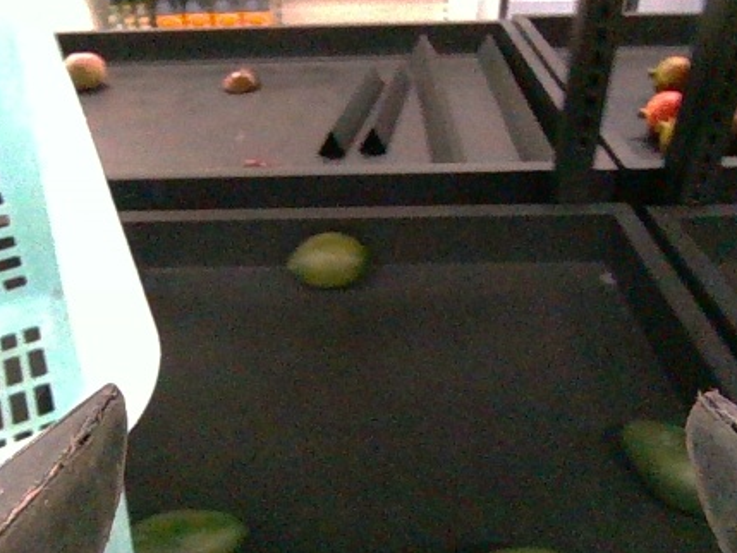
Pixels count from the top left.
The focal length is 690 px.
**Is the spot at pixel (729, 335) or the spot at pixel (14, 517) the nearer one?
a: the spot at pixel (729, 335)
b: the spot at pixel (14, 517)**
b

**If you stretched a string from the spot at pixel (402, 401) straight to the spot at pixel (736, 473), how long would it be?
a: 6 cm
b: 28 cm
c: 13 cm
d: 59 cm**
d

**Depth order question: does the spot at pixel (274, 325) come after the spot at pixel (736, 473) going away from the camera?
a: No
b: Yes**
b

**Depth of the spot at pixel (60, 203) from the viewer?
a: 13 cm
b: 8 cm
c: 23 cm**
c

